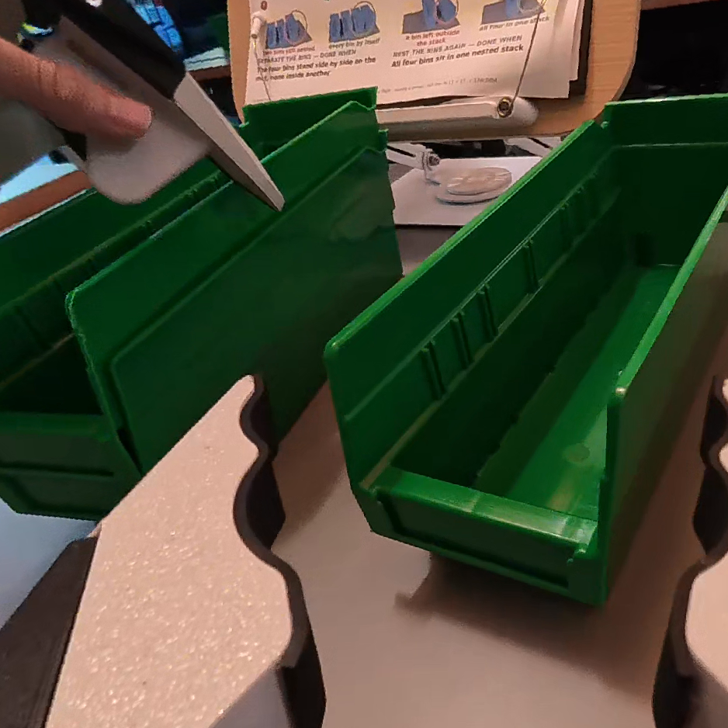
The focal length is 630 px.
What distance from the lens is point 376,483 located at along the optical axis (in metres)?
0.23

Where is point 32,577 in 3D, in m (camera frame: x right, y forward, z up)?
(-0.152, 0.327, -0.105)

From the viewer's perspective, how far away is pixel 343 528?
0.29 meters

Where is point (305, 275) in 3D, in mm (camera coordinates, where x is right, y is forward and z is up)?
(-27, 371, 46)

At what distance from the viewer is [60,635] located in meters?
0.08

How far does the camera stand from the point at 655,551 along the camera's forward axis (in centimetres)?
22.0

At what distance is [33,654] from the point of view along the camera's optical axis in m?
0.08

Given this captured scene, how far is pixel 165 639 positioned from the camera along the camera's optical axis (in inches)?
2.93

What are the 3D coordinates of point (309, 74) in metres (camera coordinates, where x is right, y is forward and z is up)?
(-0.033, 0.530, 0.219)

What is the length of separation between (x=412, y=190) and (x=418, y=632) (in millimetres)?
509

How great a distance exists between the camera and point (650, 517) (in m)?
0.23

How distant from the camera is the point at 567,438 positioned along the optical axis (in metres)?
0.29

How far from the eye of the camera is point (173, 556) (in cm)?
8.7
